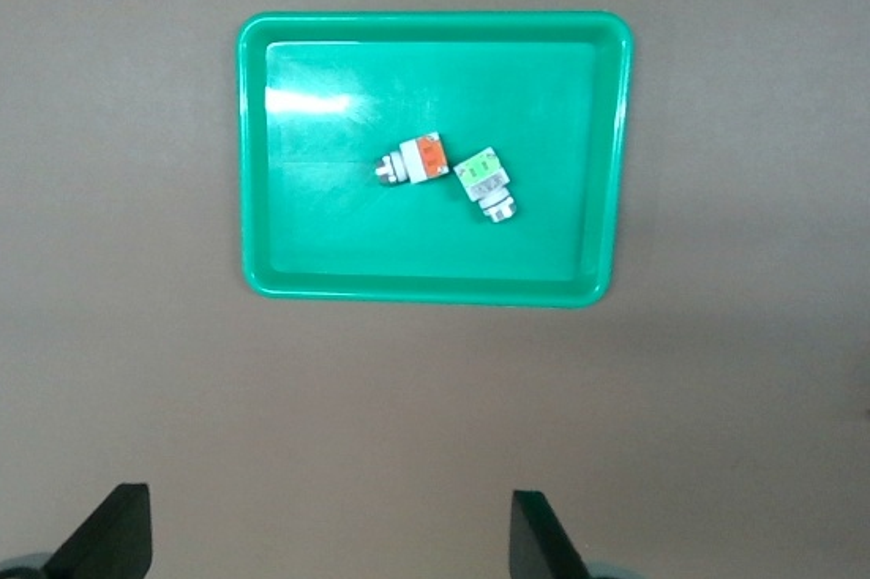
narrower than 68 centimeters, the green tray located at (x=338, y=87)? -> yes
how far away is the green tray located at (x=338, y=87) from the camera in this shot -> 555 millimeters
